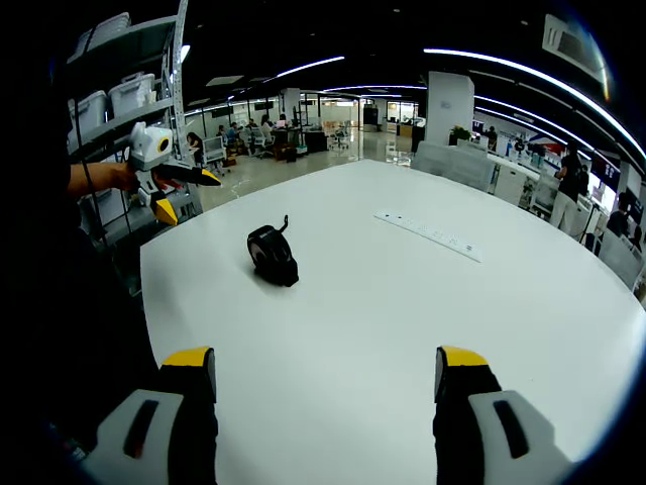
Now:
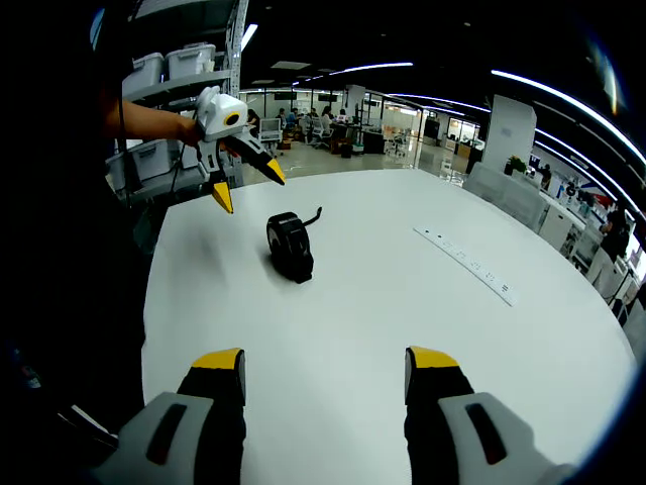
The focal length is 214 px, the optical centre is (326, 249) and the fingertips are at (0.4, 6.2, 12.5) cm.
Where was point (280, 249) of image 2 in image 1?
[265, 260]
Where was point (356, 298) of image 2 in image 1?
[342, 288]
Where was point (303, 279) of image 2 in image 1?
[292, 282]
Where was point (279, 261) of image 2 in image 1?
[265, 271]
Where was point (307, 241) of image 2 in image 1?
[288, 248]
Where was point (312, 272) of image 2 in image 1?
[298, 274]
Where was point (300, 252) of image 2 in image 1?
[284, 258]
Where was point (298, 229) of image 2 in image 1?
[277, 239]
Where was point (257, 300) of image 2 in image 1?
[256, 310]
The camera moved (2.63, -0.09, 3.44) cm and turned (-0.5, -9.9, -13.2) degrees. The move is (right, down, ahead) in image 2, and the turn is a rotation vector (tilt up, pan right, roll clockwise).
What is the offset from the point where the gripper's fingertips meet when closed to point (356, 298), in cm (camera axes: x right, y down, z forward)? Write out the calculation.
Match in image 1: (342, 288)
Lens distortion: small
Without the rotation = (342, 288) rotated by (0.5, 9.9, 13.2) degrees = (370, 294)
Disparity in x = 370 − 356 = 14 px
Pixels from centre = 370 − 326 = 44 px
Depth = (focal length × move right − pixels from centre × move ahead) ÷ disparity = (214 × 2.63 − 44 × 3.44) ÷ 14 = (562.82 − 151.36) ÷ 14 = 411.46 ÷ 14 = 29.4 cm
Right of the camera ≈ 4.3 cm
Down from the camera ≈ 7.0 cm
From the fingertips = (right, down, depth) − fingertips = (4.3, 7.0, 29.4) − (0.4, 6.2, 12.5) = (3.9, 0.8, 16.9) cm
Between the fingers? no
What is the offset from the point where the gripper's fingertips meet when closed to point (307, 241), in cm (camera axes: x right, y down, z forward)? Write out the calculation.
Match in image 1: (288, 248)
Lens distortion: small
Without the rotation = (288, 248) rotated by (0.5, 9.9, 13.2) degrees = (326, 242)
Disparity in x = 326 − 307 = 19 px
Pixels from centre = 326 − 326 = 0 px
Depth = (focal length × move right − pixels from centre × move ahead) ÷ disparity = (214 × 2.63 − 0 × 3.44) ÷ 19 = (562.82 − 0) ÷ 19 = 562.82 ÷ 19 = 29.6 cm
Right of the camera = (x − centre x) × depth ÷ focal length = (307 − 326) × 29.6 ÷ 214 = -2.6 cm
Down from the camera = (y − centre y) × depth ÷ focal length = (241 − 249) × 29.6 ÷ 214 = -1.1 cm
From the fingertips = (right, down, depth) − fingertips = (-2.6, -1.1, 29.6) − (0.4, 6.2, 12.5) = (-3.0, -7.3, 17.1) cm
Between the fingers? no
